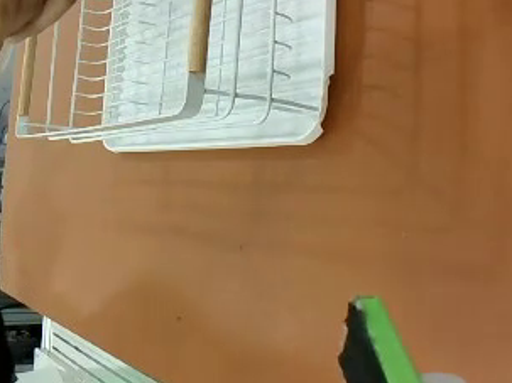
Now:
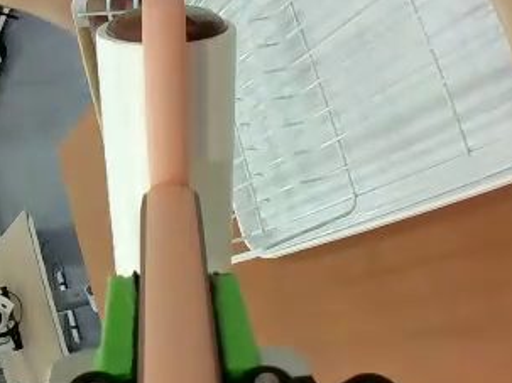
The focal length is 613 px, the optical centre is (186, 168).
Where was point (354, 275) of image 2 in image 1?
[153, 181]
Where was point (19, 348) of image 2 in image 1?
out of view
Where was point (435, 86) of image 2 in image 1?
[228, 70]
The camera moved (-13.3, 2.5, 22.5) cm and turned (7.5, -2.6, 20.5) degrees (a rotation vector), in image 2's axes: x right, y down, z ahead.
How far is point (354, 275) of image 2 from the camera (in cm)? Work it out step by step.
In image 1: (153, 181)
Lens distortion: too large to triangulate
Estimated depth ~ 53.6 cm
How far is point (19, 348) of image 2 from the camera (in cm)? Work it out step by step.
In image 1: out of view, so can't triangulate
Estimated depth ~ 227.0 cm
